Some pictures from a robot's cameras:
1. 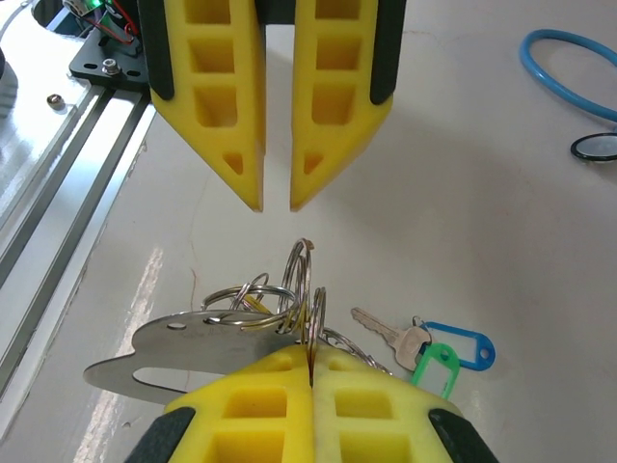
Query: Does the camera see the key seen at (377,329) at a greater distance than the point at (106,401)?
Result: yes
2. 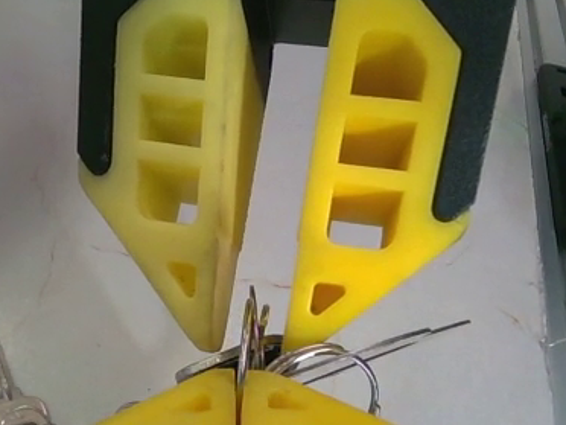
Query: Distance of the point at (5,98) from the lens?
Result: 35.8 centimetres
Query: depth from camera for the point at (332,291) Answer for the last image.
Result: 10.0 centimetres
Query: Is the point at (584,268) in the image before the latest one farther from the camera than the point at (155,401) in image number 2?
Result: yes
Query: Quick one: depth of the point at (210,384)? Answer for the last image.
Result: 8.5 centimetres
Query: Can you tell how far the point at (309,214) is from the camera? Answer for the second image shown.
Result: 9.6 centimetres
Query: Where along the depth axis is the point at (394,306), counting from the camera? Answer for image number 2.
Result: 28.2 centimetres
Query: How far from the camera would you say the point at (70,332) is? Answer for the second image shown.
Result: 24.4 centimetres
